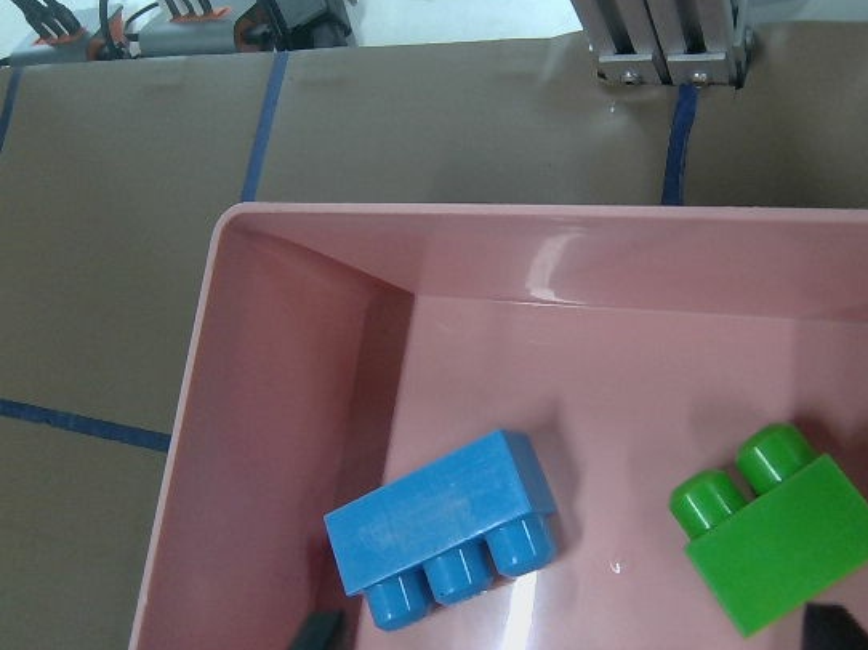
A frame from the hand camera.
Which edge should a side-to-side scan start from, left or right, if the blue brick seen at 407,543 is meant to come ahead of the green brick seen at 771,551?
=> left
Would the green brick seen at 771,551 sit on the right once the photo is rotated through 180 degrees?
=> no
